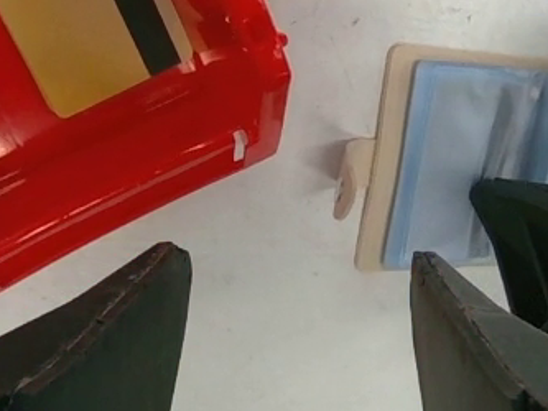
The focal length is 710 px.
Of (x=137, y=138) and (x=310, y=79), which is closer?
(x=137, y=138)

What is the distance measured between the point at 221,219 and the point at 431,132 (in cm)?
10.0

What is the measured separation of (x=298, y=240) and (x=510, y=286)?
0.306 ft

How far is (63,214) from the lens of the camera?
0.232 m

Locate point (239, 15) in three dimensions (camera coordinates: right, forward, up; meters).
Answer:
(-0.009, 0.192, 0.052)

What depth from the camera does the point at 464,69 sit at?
1.000 ft

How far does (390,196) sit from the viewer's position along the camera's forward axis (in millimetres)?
319

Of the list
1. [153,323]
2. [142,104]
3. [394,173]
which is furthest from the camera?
[394,173]

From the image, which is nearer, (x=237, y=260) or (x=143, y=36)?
(x=143, y=36)

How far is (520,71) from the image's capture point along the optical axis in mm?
316

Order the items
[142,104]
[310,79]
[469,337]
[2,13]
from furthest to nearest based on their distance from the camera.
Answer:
[310,79]
[142,104]
[2,13]
[469,337]

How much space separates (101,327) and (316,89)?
20.7cm

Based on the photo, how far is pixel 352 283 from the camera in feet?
1.085

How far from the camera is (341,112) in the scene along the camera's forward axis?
29.9 centimetres

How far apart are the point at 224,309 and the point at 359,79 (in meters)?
0.115

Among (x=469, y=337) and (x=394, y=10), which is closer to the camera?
(x=469, y=337)

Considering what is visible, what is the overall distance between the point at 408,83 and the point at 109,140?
128 millimetres

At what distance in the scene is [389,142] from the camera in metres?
0.309

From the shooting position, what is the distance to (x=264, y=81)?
202 millimetres

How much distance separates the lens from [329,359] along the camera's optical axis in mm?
341

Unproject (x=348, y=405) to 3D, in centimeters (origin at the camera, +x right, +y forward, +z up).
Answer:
(3.7, 35.5, -9.9)

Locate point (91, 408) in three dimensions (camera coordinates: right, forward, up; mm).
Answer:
(-23, 93, -26)

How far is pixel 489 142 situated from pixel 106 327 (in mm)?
257
